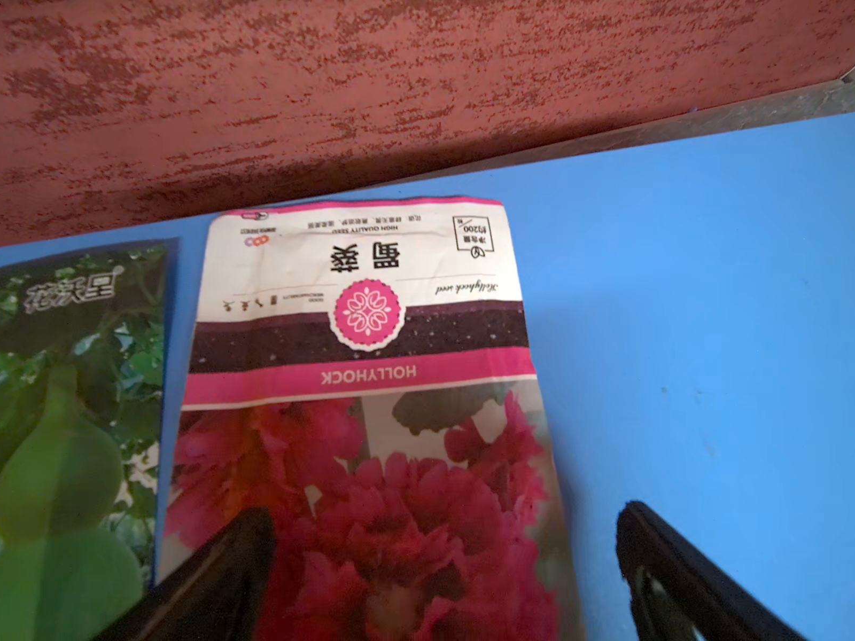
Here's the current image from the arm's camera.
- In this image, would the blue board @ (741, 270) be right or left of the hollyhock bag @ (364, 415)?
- right
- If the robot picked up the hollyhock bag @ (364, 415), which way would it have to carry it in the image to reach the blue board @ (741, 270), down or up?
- up
